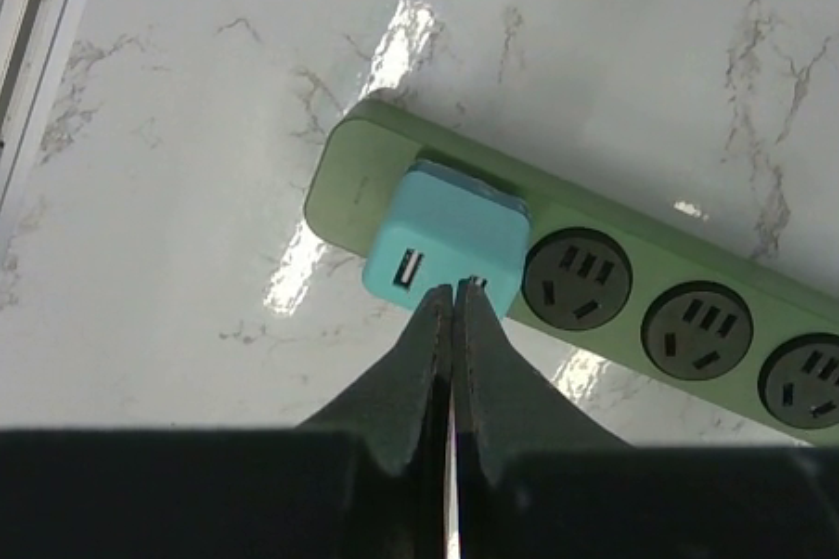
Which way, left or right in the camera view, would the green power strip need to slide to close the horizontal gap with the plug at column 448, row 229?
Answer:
left
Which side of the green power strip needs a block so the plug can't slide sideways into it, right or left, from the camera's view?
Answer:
left
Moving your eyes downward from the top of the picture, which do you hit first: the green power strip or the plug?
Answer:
the plug
